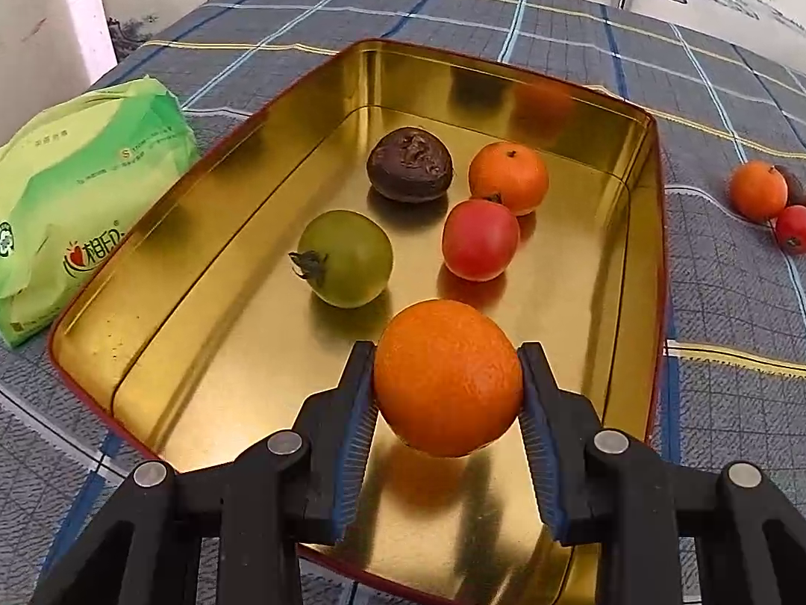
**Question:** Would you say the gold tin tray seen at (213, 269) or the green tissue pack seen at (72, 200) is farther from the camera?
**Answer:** gold tin tray

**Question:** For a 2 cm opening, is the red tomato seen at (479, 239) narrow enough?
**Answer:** No

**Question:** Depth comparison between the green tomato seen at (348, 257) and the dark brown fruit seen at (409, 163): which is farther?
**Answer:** dark brown fruit

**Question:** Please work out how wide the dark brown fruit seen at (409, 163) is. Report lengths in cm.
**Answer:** 4.1

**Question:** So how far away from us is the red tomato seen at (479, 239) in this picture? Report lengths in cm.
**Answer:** 18.0

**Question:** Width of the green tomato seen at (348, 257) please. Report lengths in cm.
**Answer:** 3.8

